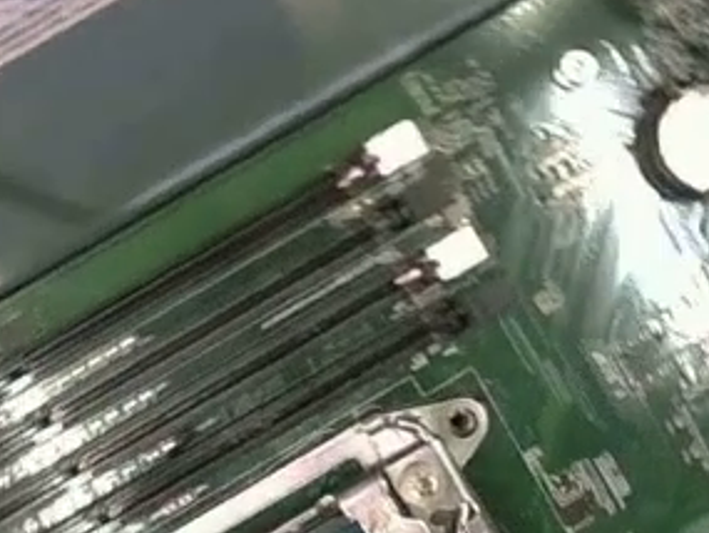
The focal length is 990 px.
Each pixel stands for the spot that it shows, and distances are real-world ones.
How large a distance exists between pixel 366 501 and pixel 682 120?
0.09 meters

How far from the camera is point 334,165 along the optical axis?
18.3 cm

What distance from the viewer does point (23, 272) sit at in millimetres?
175

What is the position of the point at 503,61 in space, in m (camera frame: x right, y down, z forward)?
(0.028, -0.039, 0.189)

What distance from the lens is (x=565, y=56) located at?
7.44 inches

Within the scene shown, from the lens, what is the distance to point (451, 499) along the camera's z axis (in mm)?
181

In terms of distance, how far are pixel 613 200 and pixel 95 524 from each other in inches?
4.53

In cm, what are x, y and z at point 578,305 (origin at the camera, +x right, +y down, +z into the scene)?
(4.3, 0.8, 18.9)

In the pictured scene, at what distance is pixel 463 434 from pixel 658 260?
0.05 m

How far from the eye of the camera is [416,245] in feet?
0.58

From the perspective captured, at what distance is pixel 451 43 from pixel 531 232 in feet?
0.13

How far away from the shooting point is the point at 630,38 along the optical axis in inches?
7.53

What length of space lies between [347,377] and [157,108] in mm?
74

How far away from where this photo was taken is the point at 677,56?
0.19 metres

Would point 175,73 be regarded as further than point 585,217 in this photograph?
No

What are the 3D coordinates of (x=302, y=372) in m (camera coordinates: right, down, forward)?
(-0.010, 0.020, 0.183)

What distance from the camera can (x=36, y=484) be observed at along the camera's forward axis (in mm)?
179

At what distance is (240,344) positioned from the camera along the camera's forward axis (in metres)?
0.18

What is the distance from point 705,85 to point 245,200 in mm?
88

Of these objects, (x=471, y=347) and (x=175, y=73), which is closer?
(x=175, y=73)
